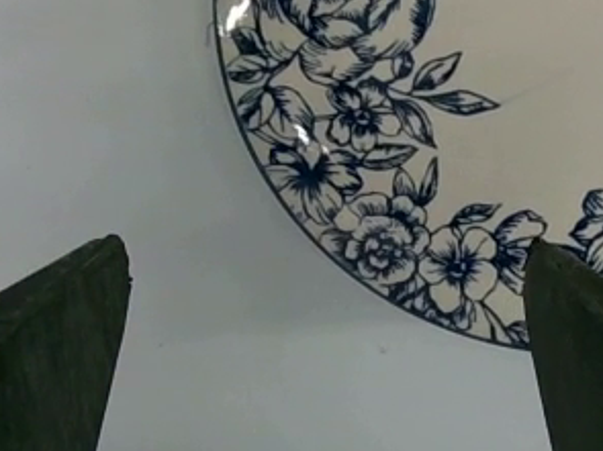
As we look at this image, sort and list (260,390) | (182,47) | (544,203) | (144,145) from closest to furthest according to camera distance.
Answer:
1. (544,203)
2. (182,47)
3. (144,145)
4. (260,390)

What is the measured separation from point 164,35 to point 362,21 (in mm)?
76

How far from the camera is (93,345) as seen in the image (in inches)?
5.28

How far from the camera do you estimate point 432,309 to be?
274mm

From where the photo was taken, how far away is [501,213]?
0.270 meters

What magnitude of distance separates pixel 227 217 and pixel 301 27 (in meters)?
0.081

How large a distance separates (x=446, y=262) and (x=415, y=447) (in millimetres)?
87

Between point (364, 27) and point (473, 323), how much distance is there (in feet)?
0.349

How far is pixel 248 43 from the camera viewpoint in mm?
265

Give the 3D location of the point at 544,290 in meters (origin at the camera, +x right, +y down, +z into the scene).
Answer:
(0.041, 0.011, 0.133)

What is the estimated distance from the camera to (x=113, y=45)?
0.299 metres

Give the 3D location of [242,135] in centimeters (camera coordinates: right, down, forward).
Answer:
(-2.0, -3.0, 27.0)

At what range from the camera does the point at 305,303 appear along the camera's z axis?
31.2 cm

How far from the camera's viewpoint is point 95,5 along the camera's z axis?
296mm

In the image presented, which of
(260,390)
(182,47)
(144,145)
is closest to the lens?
(182,47)

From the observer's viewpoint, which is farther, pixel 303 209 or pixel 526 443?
pixel 526 443

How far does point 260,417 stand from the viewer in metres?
0.339

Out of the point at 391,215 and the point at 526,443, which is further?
the point at 526,443

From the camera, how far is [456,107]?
26.2 centimetres

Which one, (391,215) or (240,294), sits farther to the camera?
(240,294)

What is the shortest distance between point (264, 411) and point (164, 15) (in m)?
0.163

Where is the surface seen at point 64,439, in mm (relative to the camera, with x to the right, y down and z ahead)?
(-34, 31, 122)

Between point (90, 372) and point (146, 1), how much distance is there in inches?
7.42
